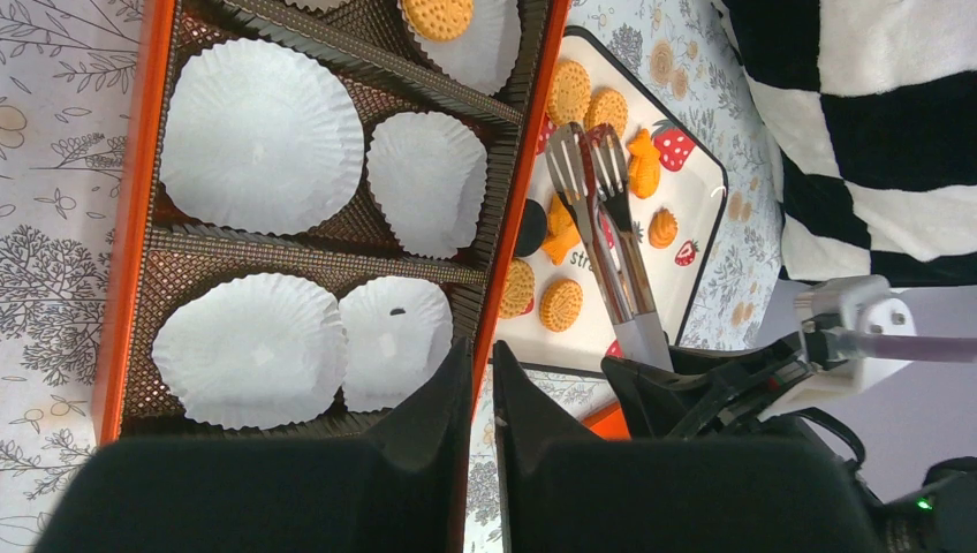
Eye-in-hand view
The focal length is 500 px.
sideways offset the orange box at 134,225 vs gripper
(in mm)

136 to the left

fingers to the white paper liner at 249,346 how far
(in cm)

18.4

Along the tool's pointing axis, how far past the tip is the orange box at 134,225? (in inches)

2.2

